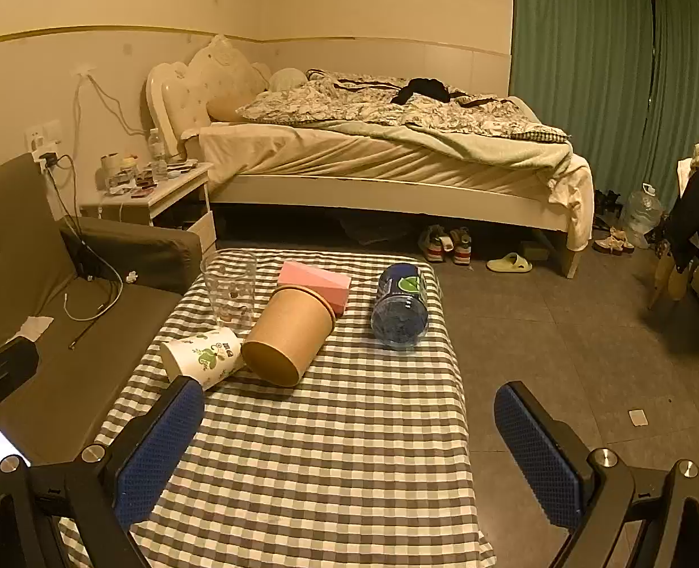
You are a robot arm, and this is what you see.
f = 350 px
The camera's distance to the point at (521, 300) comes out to 1.40m.
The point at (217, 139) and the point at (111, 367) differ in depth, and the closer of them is the point at (111, 367).
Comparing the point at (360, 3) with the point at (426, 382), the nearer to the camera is the point at (426, 382).
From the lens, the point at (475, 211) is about 1.45m away.
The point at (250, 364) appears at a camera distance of 0.38m.
